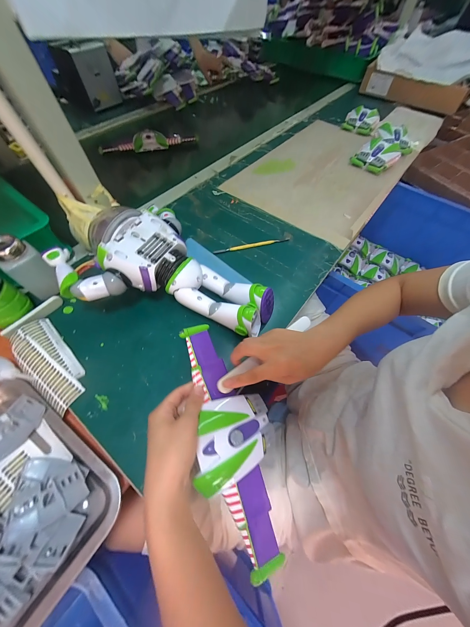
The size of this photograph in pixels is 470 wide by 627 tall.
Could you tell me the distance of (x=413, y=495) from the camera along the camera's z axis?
0.552 feet

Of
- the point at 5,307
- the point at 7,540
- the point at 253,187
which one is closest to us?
the point at 7,540

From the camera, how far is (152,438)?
8.32 inches

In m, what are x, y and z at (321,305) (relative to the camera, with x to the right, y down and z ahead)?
(0.212, -0.020, 0.533)

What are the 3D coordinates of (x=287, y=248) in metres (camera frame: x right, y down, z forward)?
(0.112, -0.138, 0.465)

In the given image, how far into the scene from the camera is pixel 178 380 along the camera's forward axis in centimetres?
31.8

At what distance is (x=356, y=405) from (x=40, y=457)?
0.440 m

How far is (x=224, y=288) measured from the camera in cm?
37.2

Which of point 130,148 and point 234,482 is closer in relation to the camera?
point 234,482

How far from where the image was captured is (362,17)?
2.988 feet

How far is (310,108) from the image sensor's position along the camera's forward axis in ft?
2.709

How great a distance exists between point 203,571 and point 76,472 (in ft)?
0.617

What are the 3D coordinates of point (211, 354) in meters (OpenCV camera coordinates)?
(-0.033, 0.057, 0.304)

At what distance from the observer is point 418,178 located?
0.809 meters

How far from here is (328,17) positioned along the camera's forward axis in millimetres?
968

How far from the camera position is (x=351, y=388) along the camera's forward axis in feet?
1.242

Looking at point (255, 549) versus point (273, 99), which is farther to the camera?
point (273, 99)

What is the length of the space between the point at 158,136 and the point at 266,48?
96.3 cm

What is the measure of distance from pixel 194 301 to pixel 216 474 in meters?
0.224

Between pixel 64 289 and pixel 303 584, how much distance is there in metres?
1.097

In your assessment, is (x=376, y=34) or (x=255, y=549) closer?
(x=255, y=549)

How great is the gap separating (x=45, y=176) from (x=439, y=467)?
1.862 feet

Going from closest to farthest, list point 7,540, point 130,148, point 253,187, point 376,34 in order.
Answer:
point 7,540 → point 253,187 → point 130,148 → point 376,34
